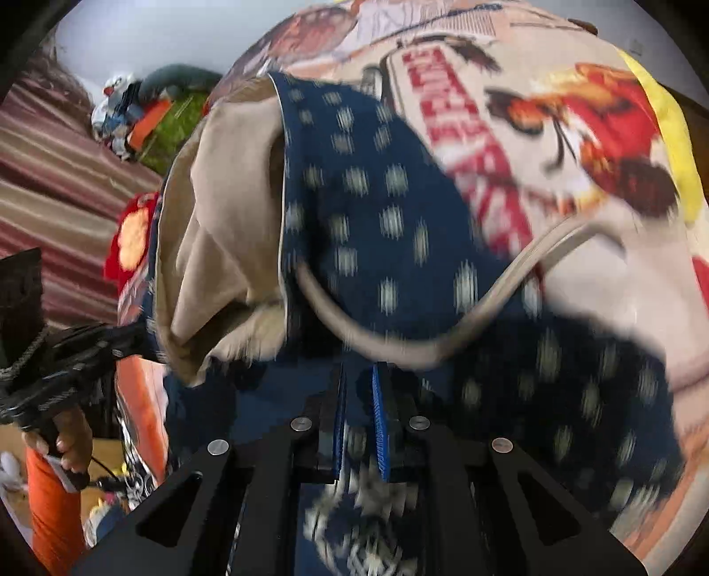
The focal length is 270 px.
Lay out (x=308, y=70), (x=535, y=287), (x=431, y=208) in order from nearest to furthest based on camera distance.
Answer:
(x=535, y=287) < (x=431, y=208) < (x=308, y=70)

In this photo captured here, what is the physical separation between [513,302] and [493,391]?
0.034 meters

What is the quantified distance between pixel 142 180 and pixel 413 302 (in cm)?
182.8

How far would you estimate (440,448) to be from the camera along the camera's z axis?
0.206 feet

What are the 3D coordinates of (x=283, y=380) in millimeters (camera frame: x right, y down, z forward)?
(-36, 40, 126)

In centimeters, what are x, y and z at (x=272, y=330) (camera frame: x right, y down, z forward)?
(-4.0, 1.6, 12.4)

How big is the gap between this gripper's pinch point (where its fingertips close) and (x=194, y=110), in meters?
1.592

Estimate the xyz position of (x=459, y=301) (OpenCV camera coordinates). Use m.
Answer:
(0.039, 0.001, 0.100)

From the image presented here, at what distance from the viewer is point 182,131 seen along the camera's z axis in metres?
0.980

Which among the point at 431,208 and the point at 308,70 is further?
the point at 308,70

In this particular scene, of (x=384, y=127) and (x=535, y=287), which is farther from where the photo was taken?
(x=384, y=127)

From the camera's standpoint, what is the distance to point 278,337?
122mm

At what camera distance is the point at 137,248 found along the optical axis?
47.1cm

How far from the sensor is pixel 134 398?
301 mm

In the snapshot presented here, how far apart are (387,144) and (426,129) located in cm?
2.8

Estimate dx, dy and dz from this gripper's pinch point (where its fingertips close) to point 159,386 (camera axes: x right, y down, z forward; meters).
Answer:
(-0.281, 0.088, 0.167)

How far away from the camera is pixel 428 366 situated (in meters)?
0.102

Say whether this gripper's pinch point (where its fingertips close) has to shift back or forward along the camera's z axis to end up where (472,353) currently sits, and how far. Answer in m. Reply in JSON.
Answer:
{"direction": "back", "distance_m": 0.034}

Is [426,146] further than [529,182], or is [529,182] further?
[426,146]

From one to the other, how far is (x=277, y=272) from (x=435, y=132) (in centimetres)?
11.2

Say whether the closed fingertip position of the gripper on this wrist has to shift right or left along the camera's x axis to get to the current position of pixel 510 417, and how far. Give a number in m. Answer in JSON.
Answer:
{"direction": "right", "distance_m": 0.055}

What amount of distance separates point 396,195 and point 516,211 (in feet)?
0.180

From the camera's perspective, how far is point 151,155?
1027 mm

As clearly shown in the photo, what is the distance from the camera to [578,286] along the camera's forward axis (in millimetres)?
82

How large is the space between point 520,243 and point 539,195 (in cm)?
2.9

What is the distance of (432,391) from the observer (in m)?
0.100

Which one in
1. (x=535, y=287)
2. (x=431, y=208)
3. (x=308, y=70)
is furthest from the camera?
(x=308, y=70)
